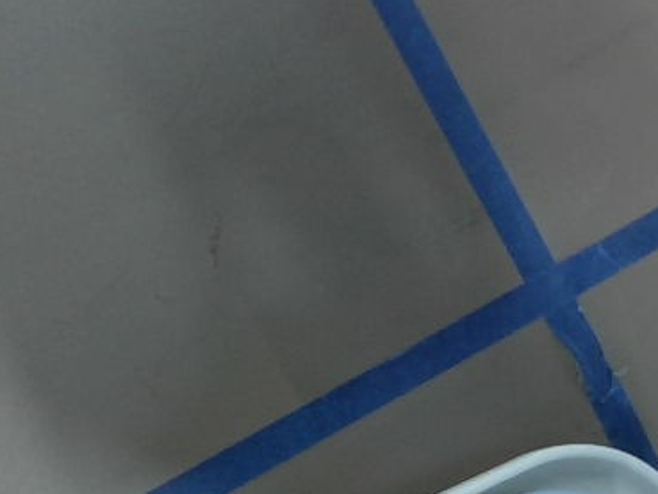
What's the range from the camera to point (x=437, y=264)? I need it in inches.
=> around 9 in
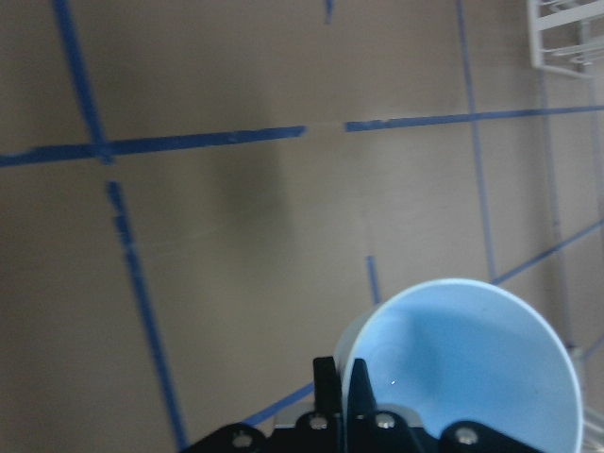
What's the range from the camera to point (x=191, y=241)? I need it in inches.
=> around 13 in
